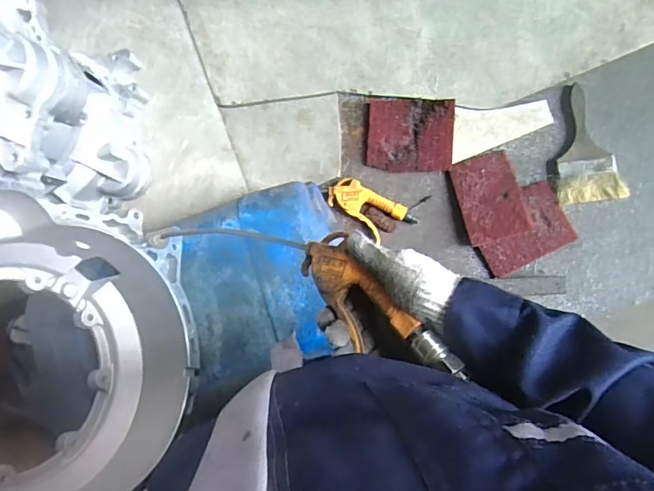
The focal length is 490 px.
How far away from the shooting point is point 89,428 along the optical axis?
63.2cm

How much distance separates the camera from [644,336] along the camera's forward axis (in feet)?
3.886

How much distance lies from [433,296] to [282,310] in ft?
1.043

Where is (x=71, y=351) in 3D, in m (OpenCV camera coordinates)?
(-0.357, 0.149, 0.709)

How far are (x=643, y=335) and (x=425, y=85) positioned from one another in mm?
854

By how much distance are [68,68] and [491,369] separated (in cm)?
70.2

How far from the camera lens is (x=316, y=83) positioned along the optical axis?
90.1cm

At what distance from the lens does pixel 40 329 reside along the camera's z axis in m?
0.726

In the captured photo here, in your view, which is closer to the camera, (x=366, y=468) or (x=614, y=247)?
(x=366, y=468)

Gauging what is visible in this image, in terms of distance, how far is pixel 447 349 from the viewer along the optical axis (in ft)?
1.209

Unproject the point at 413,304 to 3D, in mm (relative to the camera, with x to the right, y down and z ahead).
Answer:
(67, 46, 375)

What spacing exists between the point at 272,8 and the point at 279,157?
283 mm

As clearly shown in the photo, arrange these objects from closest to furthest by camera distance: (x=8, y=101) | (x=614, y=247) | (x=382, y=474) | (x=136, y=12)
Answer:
(x=382, y=474), (x=8, y=101), (x=614, y=247), (x=136, y=12)

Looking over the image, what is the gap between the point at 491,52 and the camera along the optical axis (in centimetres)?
85.1

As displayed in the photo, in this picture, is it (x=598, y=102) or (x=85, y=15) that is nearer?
(x=598, y=102)

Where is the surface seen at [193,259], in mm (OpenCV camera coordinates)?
(-181, 19, 679)

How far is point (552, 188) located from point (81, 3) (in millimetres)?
957

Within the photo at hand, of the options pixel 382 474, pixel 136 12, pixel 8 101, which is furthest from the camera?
pixel 136 12

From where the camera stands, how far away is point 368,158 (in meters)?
0.884

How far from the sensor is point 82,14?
987mm

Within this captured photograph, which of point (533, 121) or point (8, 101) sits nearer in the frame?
point (8, 101)

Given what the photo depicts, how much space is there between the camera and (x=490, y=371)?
342mm

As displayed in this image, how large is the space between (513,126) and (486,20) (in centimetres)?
19.3
